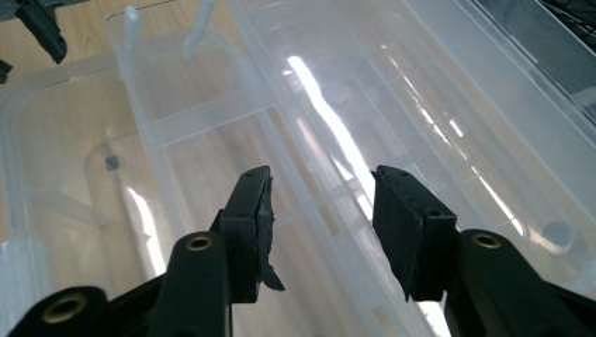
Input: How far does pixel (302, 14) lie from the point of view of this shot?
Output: Around 0.437 m.
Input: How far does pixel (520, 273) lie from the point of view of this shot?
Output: Around 0.055 m.
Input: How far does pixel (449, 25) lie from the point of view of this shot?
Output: Around 0.445 m.
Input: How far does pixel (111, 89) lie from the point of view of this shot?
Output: Around 0.296 m.
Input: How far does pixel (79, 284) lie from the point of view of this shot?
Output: Around 0.279 m.
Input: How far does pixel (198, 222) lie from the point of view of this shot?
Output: Around 0.308 m.
